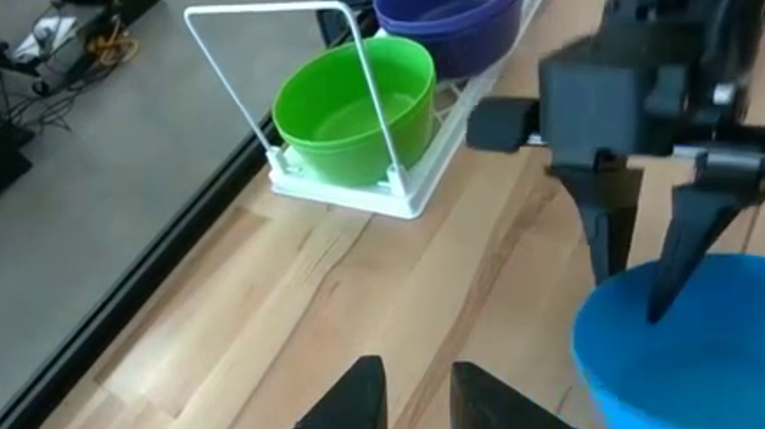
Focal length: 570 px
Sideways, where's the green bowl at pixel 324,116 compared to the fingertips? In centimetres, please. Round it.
5 cm to the left
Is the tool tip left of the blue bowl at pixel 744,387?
Yes
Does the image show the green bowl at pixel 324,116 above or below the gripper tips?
Above
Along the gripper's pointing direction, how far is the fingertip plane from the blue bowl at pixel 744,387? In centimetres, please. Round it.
Around 13 cm
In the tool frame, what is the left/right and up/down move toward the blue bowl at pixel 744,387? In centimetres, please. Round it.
16 cm to the right, 8 cm down
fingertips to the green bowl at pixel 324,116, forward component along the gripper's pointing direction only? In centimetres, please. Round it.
Around 37 cm
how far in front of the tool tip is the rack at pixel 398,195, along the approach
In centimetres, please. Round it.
Around 30 cm
